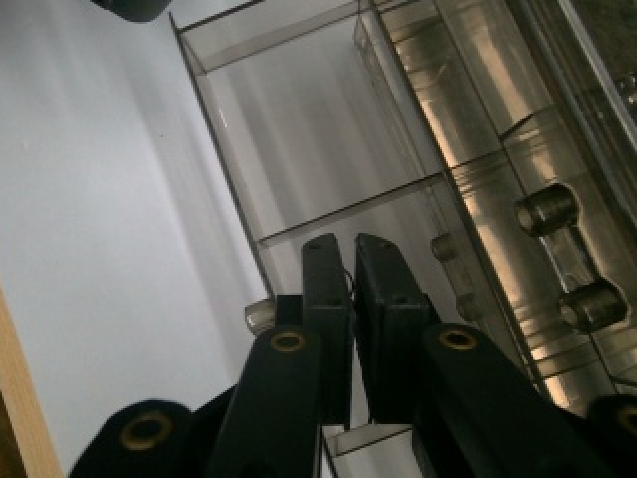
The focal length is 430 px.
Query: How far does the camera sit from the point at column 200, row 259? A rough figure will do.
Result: 0.19 metres.
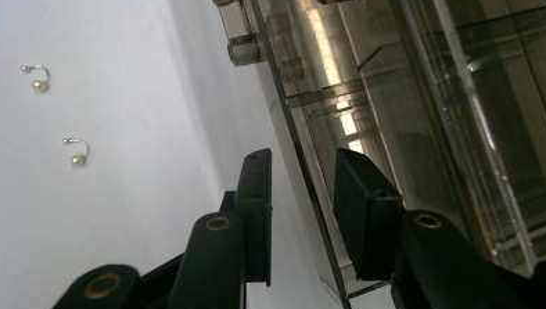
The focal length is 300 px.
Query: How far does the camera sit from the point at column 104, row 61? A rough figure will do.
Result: 0.16 metres.
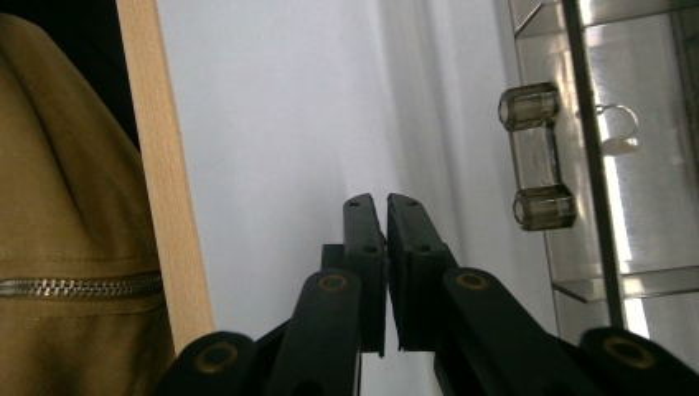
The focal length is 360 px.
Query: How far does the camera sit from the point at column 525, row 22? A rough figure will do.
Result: 0.13 metres.
